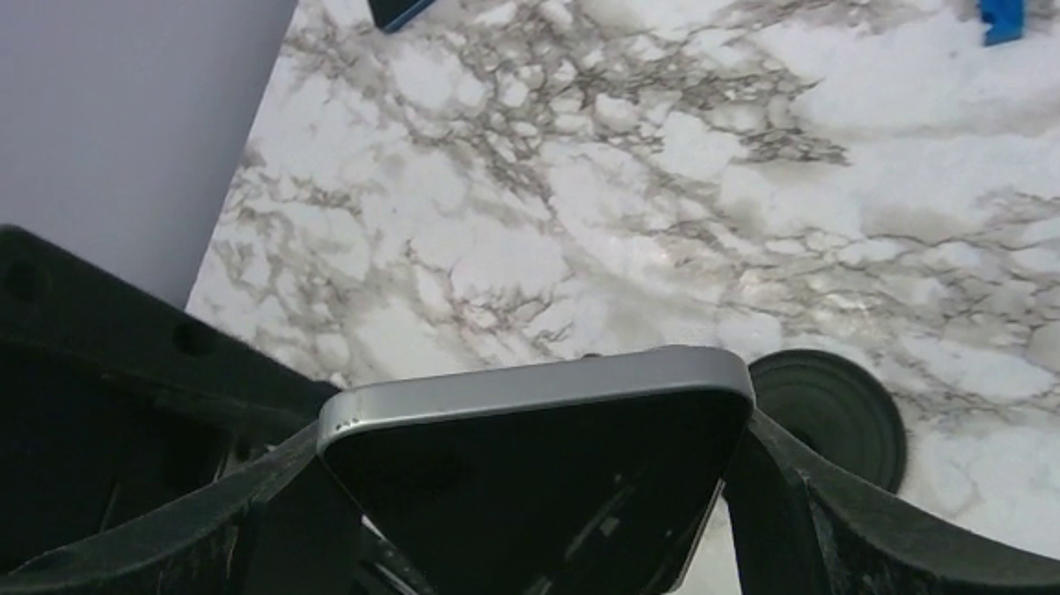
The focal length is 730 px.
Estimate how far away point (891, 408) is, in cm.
39.7
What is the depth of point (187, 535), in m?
0.083
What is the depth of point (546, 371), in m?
0.110
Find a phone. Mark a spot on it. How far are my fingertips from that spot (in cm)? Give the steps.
Where the fingertips would meet: at (548, 420), depth ≈ 14.9 cm
Phone: at (537, 478), depth ≈ 12.8 cm
Forward = object depth − fingertip depth = 12.8 − 14.9 = -2.1 cm
Right of the fingertips ≈ -0.1 cm
Down from the fingertips ≈ 0.8 cm
Straight-line distance = √(forward² + right² + down²) = √((-2.1)² + (-0.1)² + 0.8²) = 2.2 cm
